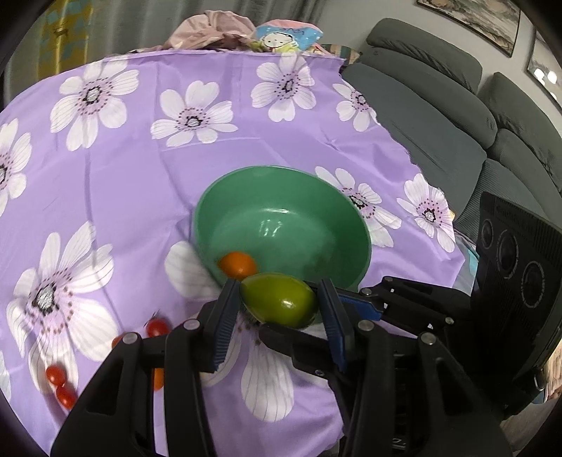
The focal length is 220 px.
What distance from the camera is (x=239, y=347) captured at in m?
0.184

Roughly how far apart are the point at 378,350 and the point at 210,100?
634 mm

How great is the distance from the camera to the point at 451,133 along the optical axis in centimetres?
52.9

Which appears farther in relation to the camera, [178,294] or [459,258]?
[459,258]

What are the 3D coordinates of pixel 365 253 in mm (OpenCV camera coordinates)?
(94, 26, 231)

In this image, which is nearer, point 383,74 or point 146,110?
point 146,110

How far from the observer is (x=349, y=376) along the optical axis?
0.068 metres

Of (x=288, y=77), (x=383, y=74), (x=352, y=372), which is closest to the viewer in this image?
(x=352, y=372)

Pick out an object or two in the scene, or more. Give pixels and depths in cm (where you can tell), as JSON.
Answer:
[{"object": "green mango", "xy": [279, 299], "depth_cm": 10.4}, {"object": "orange fruit", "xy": [238, 264], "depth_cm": 22.2}, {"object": "grey sofa", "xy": [438, 116], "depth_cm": 55.3}, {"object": "green bowl", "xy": [316, 196], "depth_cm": 31.2}, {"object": "cartoon bag", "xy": [284, 36]}, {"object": "purple flowered tablecloth", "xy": [140, 168], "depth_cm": 32.7}]

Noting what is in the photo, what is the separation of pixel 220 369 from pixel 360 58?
3.818 feet

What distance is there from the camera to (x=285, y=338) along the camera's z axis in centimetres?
9.3

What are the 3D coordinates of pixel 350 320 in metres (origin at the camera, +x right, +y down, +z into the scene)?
(0.029, 0.038, 0.082)

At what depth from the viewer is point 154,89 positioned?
1.240ft

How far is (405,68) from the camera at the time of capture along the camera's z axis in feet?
1.980

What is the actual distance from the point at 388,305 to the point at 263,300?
80 millimetres

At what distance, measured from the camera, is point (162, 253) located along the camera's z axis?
0.223 meters

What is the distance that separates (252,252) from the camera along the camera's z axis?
28.0 cm

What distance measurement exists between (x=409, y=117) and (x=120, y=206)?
83.5 centimetres
